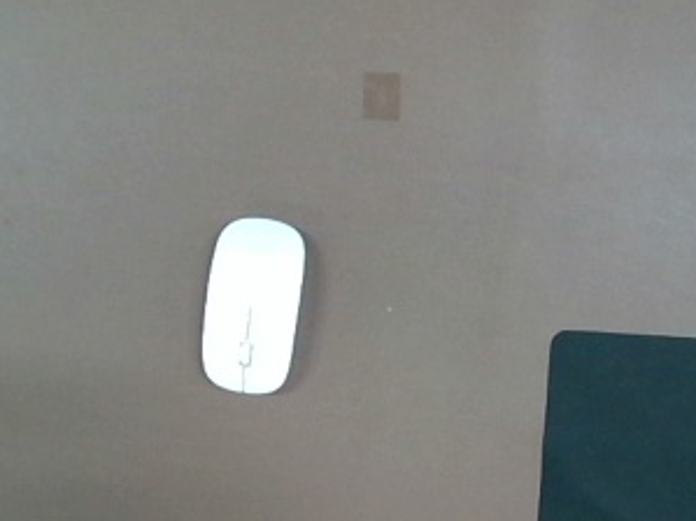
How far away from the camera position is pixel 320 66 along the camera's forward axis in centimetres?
59.1

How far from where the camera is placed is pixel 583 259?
23.16 inches

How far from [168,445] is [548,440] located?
0.253m

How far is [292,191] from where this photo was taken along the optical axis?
59.4 cm

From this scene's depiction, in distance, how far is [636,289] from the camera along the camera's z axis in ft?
1.927

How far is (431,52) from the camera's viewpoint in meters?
0.587

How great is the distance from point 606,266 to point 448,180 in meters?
0.119

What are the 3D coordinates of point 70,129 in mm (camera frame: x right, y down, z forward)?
(-174, -82, 599)

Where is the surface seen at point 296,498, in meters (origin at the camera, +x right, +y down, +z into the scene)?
(-0.034, 0.160, 0.598)

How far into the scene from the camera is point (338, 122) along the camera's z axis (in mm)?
591

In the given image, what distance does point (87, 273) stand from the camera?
601 millimetres

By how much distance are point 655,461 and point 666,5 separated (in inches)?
11.81

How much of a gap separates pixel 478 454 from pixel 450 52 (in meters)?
0.264

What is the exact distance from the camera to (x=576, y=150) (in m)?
0.585

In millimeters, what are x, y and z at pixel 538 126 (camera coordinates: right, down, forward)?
(124, -86, 585)

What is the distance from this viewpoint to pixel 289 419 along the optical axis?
0.597 meters

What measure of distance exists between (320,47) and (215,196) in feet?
0.380
